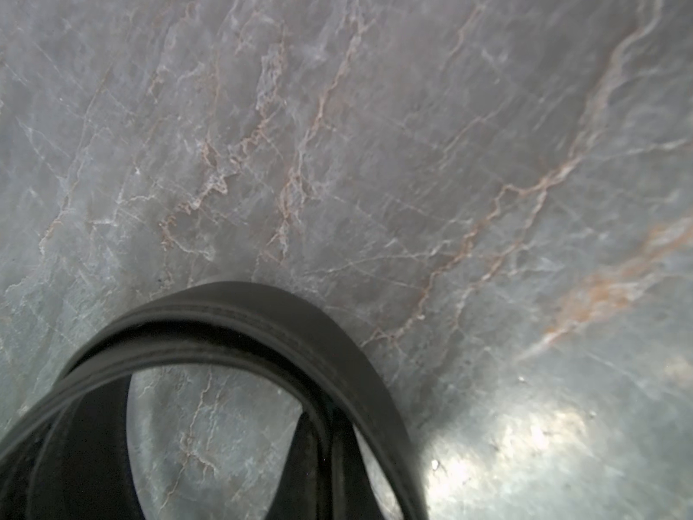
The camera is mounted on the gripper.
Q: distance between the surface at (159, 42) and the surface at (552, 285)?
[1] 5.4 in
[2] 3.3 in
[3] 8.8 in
1

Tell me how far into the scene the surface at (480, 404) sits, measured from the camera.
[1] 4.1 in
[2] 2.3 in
1

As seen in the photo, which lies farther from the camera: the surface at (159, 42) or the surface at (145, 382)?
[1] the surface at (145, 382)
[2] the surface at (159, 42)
1

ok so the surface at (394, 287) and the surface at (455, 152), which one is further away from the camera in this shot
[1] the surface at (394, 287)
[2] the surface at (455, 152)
1

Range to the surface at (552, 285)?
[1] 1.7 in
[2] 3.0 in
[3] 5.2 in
2

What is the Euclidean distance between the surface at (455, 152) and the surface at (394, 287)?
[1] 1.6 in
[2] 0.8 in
1

